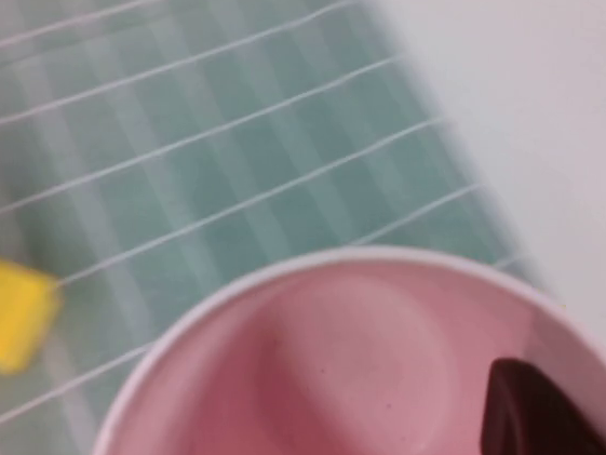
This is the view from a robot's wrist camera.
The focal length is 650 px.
(1) Compared with the point at (280,216), is the point at (393,11) farther from the camera?
Solution: Yes.
(2) Is the separation between the point at (336,96) and the camera under 200 millimetres?
Solution: No.
(3) More than 300 millimetres between the camera and the point at (264,27)?
Solution: Yes.
(4) How much distance separates the camera from the point at (280,259) in mm?
Solution: 363
(5) Guess how far the point at (474,115) is from the lens. Answer in mm.
Solution: 408
(6) The point at (440,16) is less than 1000 millimetres from camera, true?
Solution: Yes.
